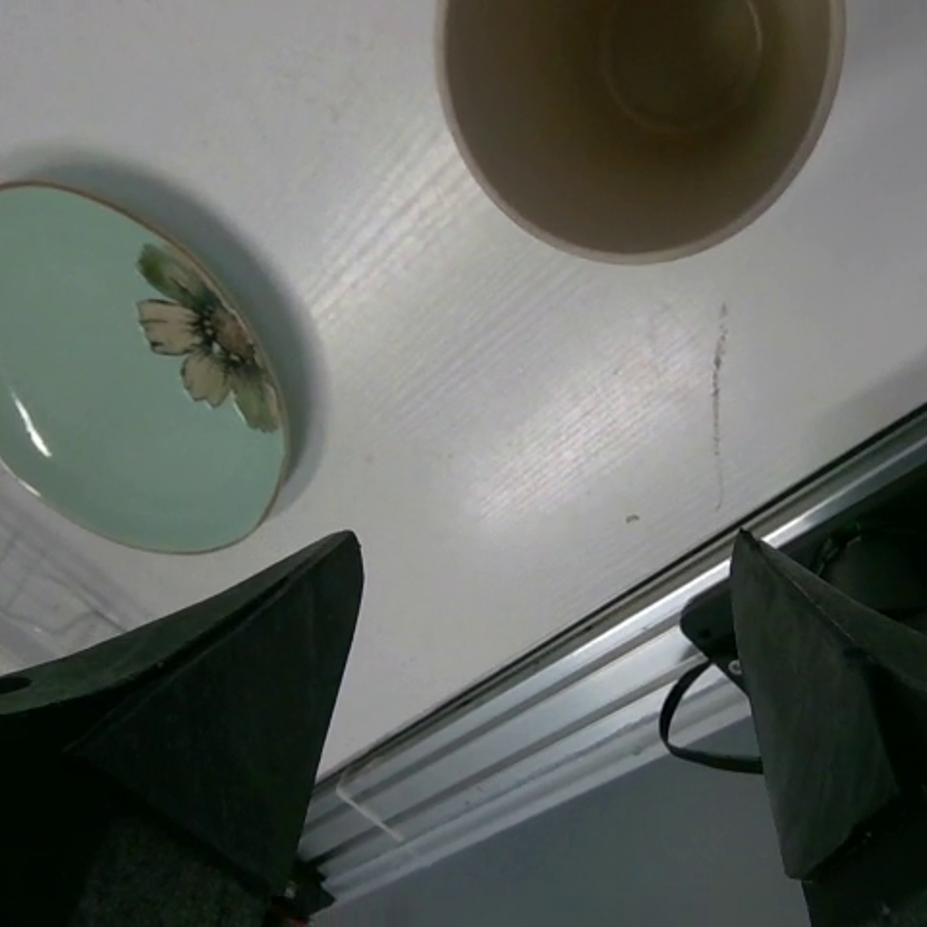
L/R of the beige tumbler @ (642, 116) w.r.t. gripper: right
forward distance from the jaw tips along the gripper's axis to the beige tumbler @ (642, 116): 197 millimeters
